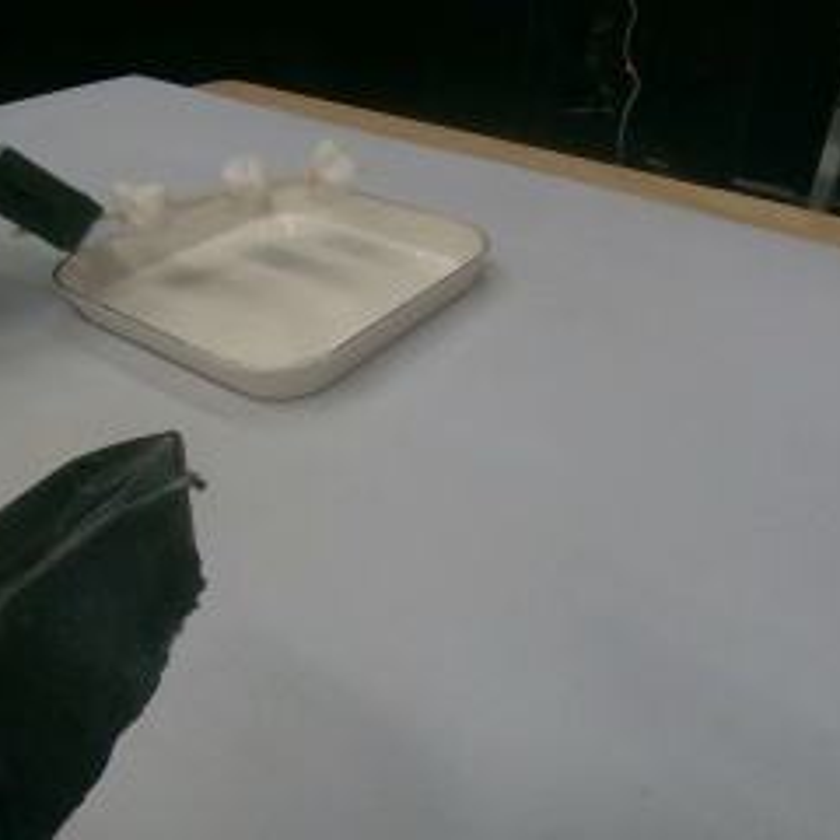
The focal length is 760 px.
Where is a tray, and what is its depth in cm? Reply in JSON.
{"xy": [323, 358], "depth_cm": 27.1}
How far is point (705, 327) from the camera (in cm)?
32.9
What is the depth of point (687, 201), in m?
0.49
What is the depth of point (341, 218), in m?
0.40
